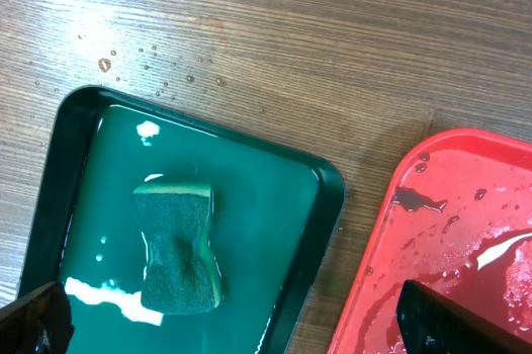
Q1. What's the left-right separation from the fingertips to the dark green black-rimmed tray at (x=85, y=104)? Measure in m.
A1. Left 0.100 m

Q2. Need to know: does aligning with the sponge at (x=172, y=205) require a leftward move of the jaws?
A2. Yes

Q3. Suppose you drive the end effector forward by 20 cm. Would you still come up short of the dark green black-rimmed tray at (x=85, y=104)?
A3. No

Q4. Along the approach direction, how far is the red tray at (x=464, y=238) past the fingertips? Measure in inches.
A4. 5.1 in

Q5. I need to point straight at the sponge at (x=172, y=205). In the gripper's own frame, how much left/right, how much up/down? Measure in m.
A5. Left 0.041 m; down 0.036 m

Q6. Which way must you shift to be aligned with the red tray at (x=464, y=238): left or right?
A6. Right

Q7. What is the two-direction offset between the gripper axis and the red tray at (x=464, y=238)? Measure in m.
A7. Right 0.170 m; down 0.071 m

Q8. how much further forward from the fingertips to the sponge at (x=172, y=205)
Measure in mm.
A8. 117 mm

